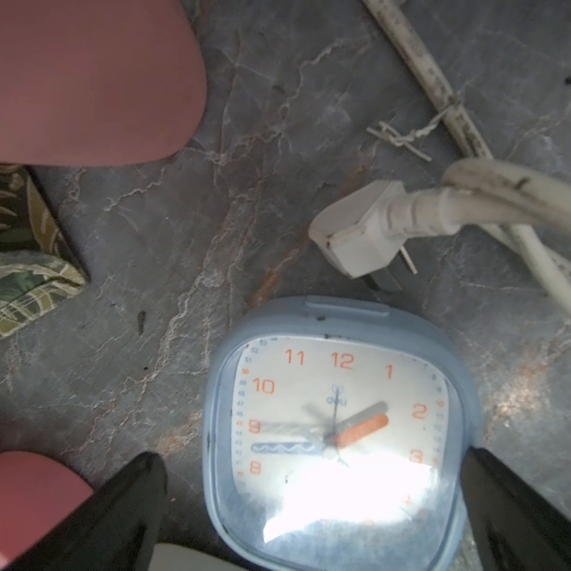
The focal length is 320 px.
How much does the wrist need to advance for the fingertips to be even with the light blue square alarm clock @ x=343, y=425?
0.015 m
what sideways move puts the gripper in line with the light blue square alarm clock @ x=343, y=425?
right by 0.010 m
